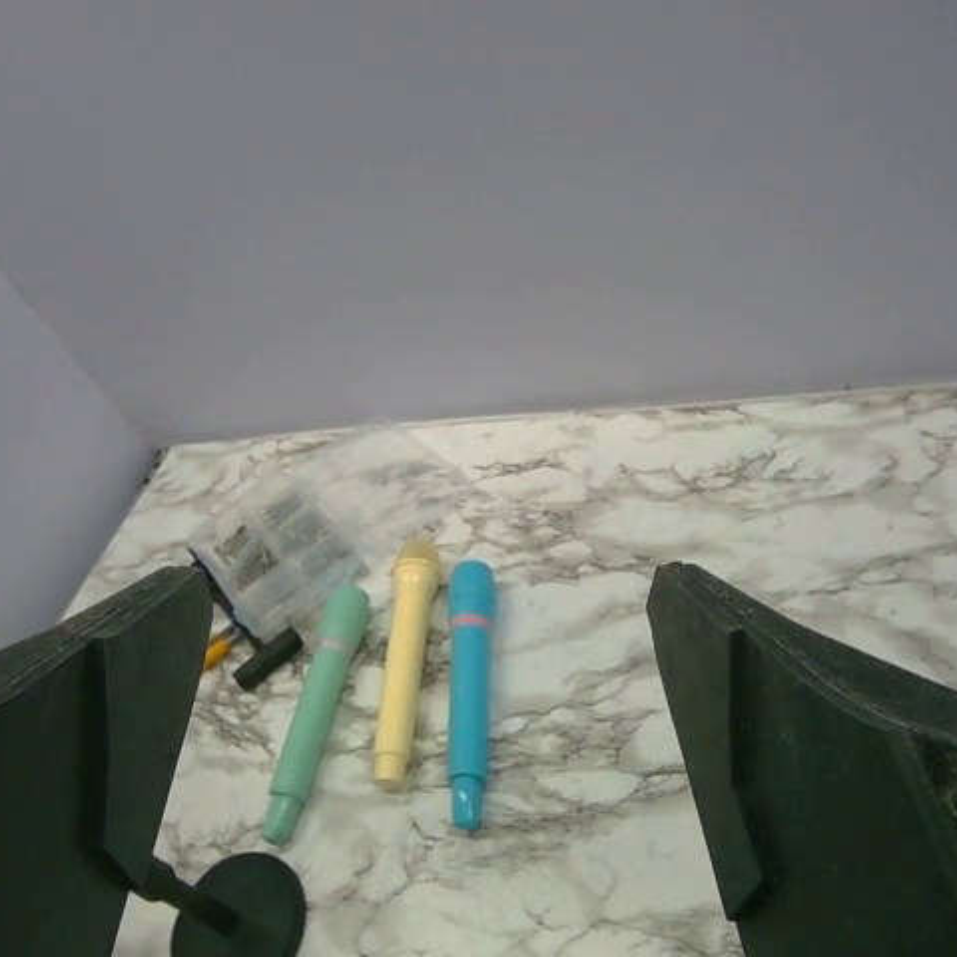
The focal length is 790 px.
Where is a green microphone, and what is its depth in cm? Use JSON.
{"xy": [345, 613], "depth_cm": 73.3}
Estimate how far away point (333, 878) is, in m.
0.60
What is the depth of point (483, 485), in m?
0.84
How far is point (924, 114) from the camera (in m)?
0.58
